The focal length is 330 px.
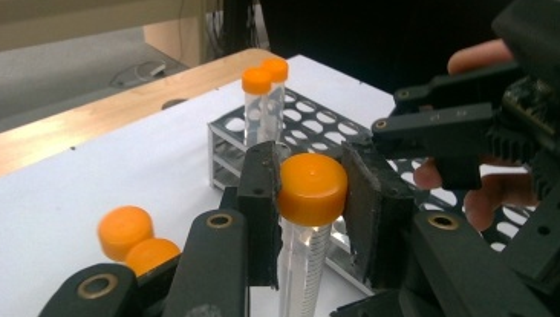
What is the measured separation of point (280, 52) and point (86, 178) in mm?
1330

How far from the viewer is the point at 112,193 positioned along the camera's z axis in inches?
11.77

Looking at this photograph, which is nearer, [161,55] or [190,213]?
[190,213]

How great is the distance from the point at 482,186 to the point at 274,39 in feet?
4.799

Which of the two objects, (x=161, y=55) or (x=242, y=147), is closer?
(x=242, y=147)

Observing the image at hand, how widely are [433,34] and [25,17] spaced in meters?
1.413

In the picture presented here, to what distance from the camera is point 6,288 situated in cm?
22.2

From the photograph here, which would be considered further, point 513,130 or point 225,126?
point 225,126

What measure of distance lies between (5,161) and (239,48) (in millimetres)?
1325

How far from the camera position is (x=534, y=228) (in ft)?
0.317

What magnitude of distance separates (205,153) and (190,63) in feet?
5.617

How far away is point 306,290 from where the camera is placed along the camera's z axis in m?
0.117

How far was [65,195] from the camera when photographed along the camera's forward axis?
291 mm

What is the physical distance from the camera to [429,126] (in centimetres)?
14.4

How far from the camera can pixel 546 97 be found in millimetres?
122

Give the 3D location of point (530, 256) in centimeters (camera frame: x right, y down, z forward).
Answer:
(6.9, 2.7, 9.2)

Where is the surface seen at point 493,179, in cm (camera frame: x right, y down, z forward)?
(10.9, 1.1, 17.1)

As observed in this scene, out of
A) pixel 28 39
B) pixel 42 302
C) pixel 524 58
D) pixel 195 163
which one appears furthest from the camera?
pixel 28 39

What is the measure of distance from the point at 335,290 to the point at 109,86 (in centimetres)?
186.4

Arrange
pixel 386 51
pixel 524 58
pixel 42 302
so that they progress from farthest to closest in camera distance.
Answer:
pixel 386 51 → pixel 42 302 → pixel 524 58

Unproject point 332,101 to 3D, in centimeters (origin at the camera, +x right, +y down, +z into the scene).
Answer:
(7.6, -8.1, 48.2)

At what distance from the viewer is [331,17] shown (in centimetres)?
124.1

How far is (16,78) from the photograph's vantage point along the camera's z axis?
1.724 m
